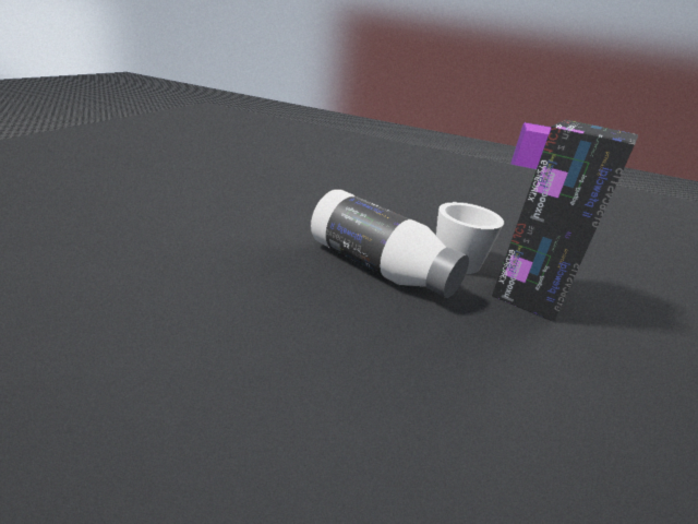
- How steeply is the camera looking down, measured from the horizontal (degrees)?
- ~29°.
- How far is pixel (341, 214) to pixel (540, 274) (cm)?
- ~13.6 cm.
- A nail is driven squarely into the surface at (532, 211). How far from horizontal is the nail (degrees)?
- ~0°.
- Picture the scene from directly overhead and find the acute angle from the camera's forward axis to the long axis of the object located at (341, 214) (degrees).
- ~53°.
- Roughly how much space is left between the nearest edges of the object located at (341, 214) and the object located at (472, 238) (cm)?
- ~1.8 cm.
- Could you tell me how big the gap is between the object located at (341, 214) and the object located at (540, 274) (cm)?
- ~2.5 cm.
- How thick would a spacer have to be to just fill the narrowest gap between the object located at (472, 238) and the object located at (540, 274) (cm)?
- ~1.4 cm.
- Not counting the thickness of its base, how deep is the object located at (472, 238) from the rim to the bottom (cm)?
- ~3.4 cm.
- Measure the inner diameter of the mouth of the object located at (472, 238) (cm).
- ~3.9 cm.
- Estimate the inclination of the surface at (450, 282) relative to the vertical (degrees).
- ~1°.
